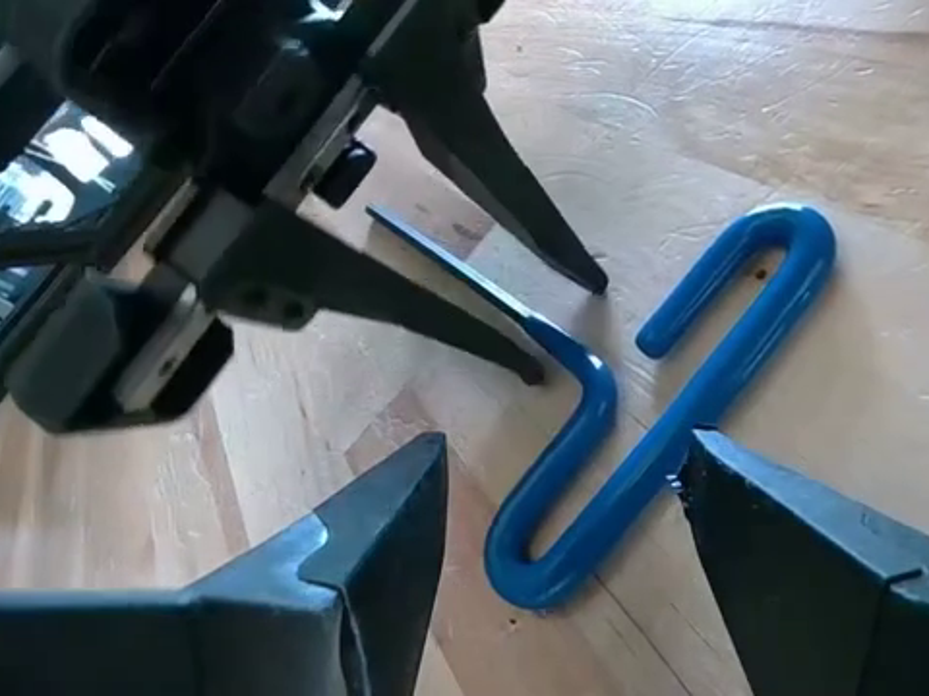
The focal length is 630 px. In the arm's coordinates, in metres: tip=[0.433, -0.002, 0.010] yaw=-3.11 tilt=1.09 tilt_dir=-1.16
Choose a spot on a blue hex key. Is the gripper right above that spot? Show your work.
Blue hex key: pixel (535, 582)
Spot straight below the gripper: (621, 489)
Gap right in the image ≈ -0.019 m
Gap up in the image ≈ -0.014 m
Image right, in the arm's axes = (cos(yaw), sin(yaw)) = (cos(-3.11), sin(-3.11)) = (-1.000, -0.032)
Image up, in the arm's axes = (-sin(yaw), cos(yaw)) = (0.032, -1.000)
Move = gap right × image right + gap up × image up = -0.019 × (-1.000, -0.032) + (-0.014) × (0.032, -1.000) = (0.019, 0.015) m
New position = tip + move = (0.433, -0.002) + (0.019, 0.015) = (0.452, 0.013) m
Length of the move = √(0.019² + 0.015²) = 0.024 m
Lined up (within 0.02 m)? 0.024 ≥ 0.02, so no
